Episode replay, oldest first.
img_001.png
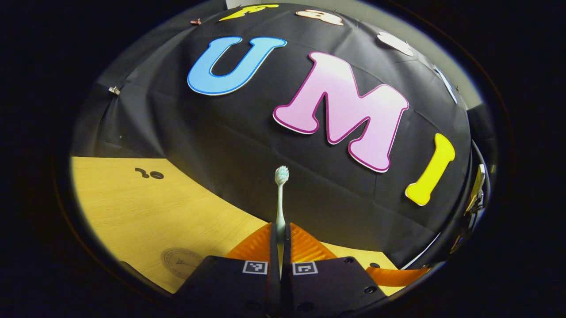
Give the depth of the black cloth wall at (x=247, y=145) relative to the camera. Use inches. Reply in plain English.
About 15.2 in from the camera.
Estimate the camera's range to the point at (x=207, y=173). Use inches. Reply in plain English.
Somewhere near 17.7 in.
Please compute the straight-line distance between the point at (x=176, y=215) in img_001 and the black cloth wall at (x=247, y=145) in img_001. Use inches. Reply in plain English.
Close to 11.6 in.
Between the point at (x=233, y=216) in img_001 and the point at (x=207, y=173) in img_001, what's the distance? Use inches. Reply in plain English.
Approximately 7.7 in.
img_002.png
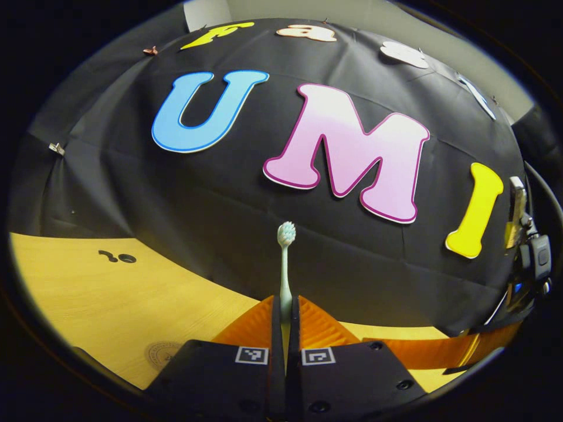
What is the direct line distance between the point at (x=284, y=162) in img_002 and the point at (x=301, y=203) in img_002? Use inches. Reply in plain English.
Best guess: 4.2 in.
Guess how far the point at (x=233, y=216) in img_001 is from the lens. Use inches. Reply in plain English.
15.8 in from the camera.
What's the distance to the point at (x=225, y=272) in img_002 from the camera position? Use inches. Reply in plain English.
Depth: 18.3 in.
